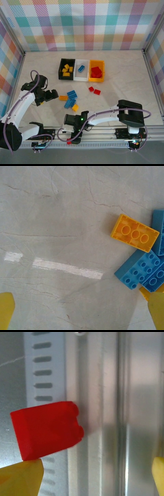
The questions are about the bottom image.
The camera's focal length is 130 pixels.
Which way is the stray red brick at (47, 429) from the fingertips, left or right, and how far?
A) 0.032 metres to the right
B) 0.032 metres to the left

B

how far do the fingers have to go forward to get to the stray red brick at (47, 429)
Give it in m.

0.006 metres.

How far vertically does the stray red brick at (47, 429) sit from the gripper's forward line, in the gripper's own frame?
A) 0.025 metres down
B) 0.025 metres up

B

